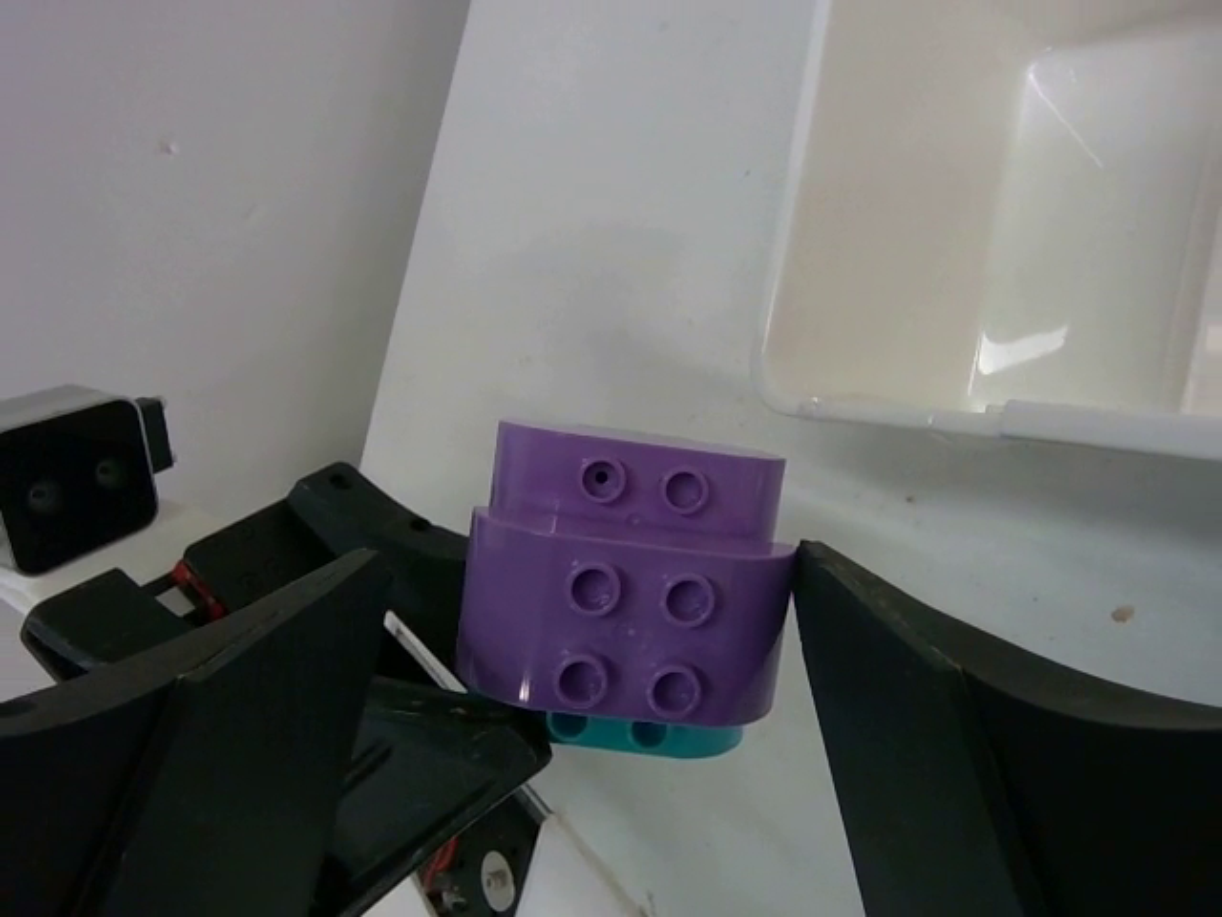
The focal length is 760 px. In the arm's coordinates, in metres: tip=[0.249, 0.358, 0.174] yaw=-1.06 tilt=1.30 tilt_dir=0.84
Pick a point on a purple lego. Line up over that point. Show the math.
Purple lego: at (625, 593)
Spot straight below the gripper: (949, 599)
Offset right in the picture ≈ 0.015 m, after correcting for the viewing angle (in raw pixels, the point is left of the landing spot)
Offset up in the picture ≈ -0.007 m
Picture right, in the arm's axes = (cos(yaw), sin(yaw)) = (cos(-1.06), sin(-1.06)) = (0.489, -0.872)
Picture up, in the arm's axes = (-sin(yaw), cos(yaw)) = (0.872, 0.489)
Move = offset right × picture right + offset up × picture up = 0.015 × (0.489, -0.872) + (-0.007) × (0.872, 0.489) = (0.001, -0.017) m
Target = tip + move = (0.249, 0.358) + (0.001, -0.017) = (0.250, 0.341) m
Distance to move = √(0.001² + (-0.017)²) = 0.017 m
Lined up already (within 0.02 m)? 0.017 < 0.02, so yes
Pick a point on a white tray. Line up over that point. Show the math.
White tray: at (999, 256)
Spot straight below the gripper: (949, 599)
Offset right in the picture ≈ 0.035 m
Offset up in the picture ≈ 0.105 m
Picture right, in the arm's axes = (cos(yaw), sin(yaw)) = (cos(-1.06), sin(-1.06)) = (0.489, -0.872)
Picture up, in the arm's axes = (-sin(yaw), cos(yaw)) = (0.872, 0.489)
Move = offset right × picture right + offset up × picture up = 0.035 × (0.489, -0.872) + 0.105 × (0.872, 0.489) = (0.109, 0.021) m
Target = tip + move = (0.249, 0.358) + (0.109, 0.021) = (0.358, 0.379) m
Distance to move = √(0.109² + 0.021²) = 0.111 m
Lined up already (within 0.02 m)? 0.111 ≥ 0.02, so no
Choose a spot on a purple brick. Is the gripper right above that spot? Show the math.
Purple brick: at (608, 476)
Spot straight below the gripper: (949, 599)
Offset right in the picture ≈ 0.011 m, after correcting for the viewing angle (in raw pixels, the point is left of the landing spot)
Offset up in the picture ≈ 0.014 m
Picture right, in the arm's axes = (cos(yaw), sin(yaw)) = (cos(-1.06), sin(-1.06)) = (0.489, -0.872)
Picture up, in the arm's axes = (-sin(yaw), cos(yaw)) = (0.872, 0.489)
Move = offset right × picture right + offset up × picture up = 0.011 × (0.489, -0.872) + 0.014 × (0.872, 0.489) = (0.018, -0.003) m
Target = tip + move = (0.249, 0.358) + (0.018, -0.003) = (0.267, 0.355) m
Distance to move = √(0.018² + (-0.003)²) = 0.018 m
Lined up (within 0.02 m)? 0.018 < 0.02, so yes
